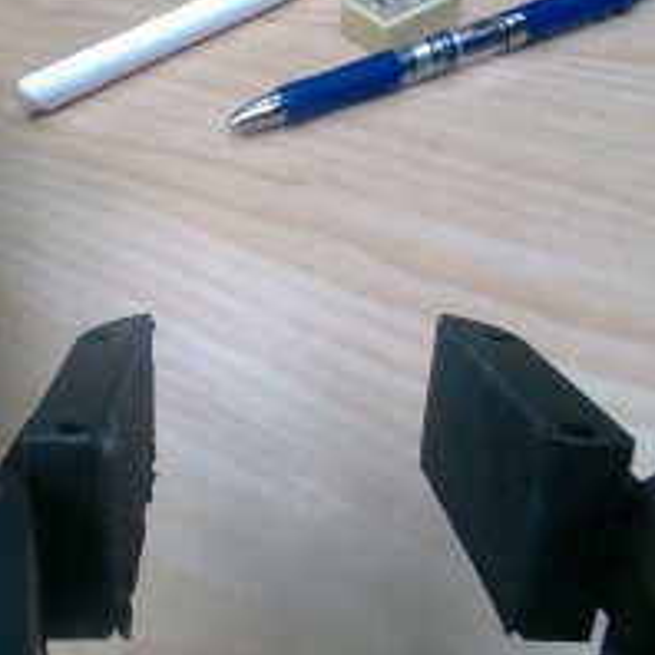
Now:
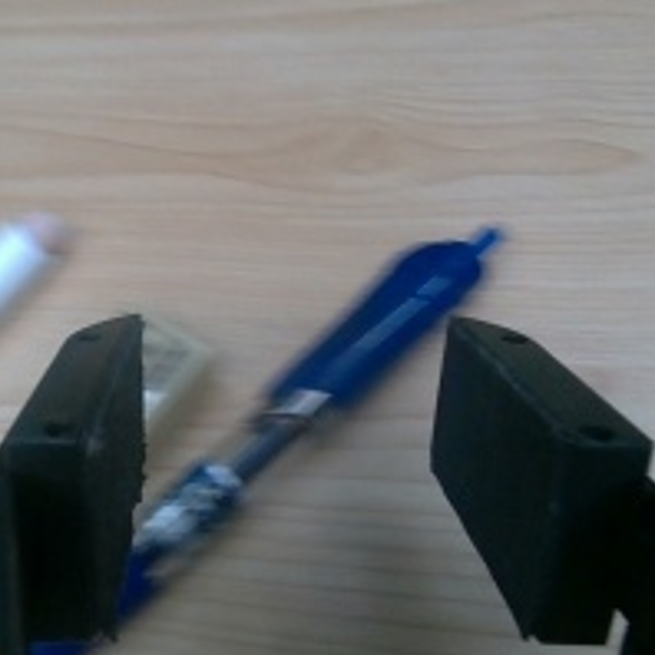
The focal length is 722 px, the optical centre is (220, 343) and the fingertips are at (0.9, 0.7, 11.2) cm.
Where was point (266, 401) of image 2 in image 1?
[491, 16]
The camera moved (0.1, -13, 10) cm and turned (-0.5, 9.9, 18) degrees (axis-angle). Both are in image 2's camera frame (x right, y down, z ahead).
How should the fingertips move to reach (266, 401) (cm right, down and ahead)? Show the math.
Match in image 1: (491, 16)
Lens distortion: small
With the camera's turn undone = (491, 16) rotated by (0.5, -9.9, -18) degrees = (249, -26)
Shift in y = -26 - 401 = -427 px
Pixels from centre = -26 - 343 = -369 px
Depth = (focal length · move down - pixels from centre · move ahead) / shift = (722 · (-13) - (-369) · 10) / (-427) = (-9386 - (-3690)) / (-427) = -5696 / (-427) = 13.3 cm
Right of the camera = (x - centre x) · depth / focal length = (266 - 220) · 13.3 / 722 = 0.8 cm
Down from the camera = (y - centre y) · depth / focal length = (401 - 343) · 13.3 / 722 = 1.1 cm
Offset = (right, down, depth) - fingertips = (0.8, 1.1, 13.3) - (0.9, 0.7, 11.2) = (-0.1, 0.4, 2.1) cm
Between the fingers? no
